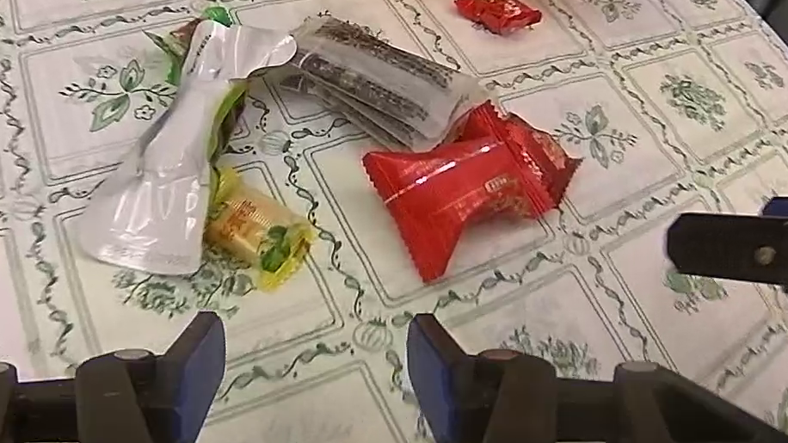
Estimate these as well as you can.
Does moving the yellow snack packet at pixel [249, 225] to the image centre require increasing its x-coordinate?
yes
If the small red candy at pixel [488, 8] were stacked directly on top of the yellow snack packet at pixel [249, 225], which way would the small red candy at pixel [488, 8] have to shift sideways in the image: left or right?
left
